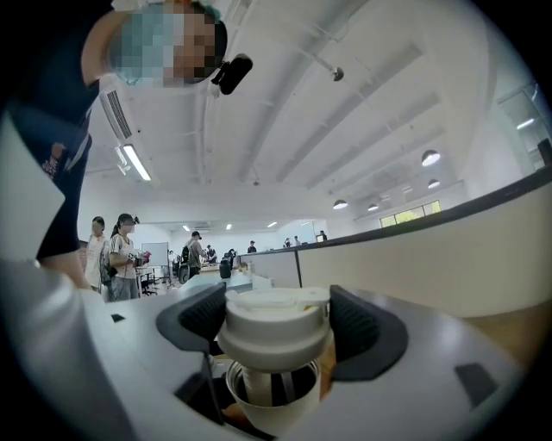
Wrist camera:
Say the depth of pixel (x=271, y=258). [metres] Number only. 1.1
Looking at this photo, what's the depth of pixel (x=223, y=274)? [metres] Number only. 1.4
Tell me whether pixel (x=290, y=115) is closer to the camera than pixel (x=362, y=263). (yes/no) No
